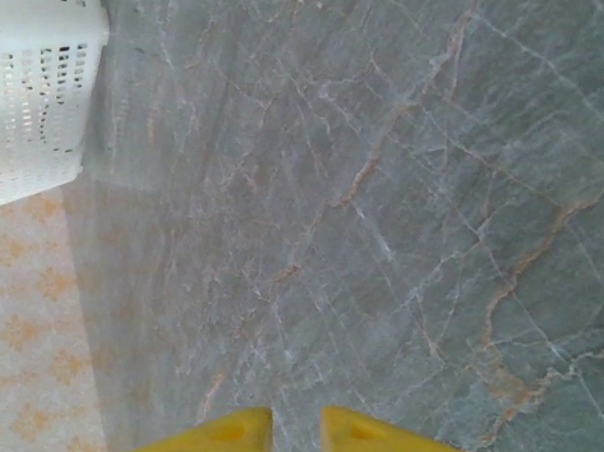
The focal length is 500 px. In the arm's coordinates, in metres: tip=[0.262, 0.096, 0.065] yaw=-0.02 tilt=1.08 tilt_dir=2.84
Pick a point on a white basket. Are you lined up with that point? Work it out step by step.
White basket: pixel (26, 13)
Where the gripper would land if lowered straight down: (485, 370)
Error right in the picture ≈ -0.345 m
Error up in the picture ≈ 0.142 m
Picture right, in the arm's axes = (cos(yaw), sin(yaw)) = (cos(-0.02), sin(-0.02)) = (1.000, -0.020)
Picture up, in the arm's axes = (-sin(yaw), cos(yaw)) = (0.020, 1.000)
Move = error right · picture right + error up · picture up = -0.345 · (1.000, -0.020) + 0.142 · (0.020, 1.000) = (-0.342, 0.149) m
Target = tip + move = (0.262, 0.096) + (-0.342, 0.149) = (-0.080, 0.245) m
Distance to move = √((-0.342)² + 0.149²) = 0.373 m
Lined up (within 0.02 m)? 0.373 ≥ 0.02, so no
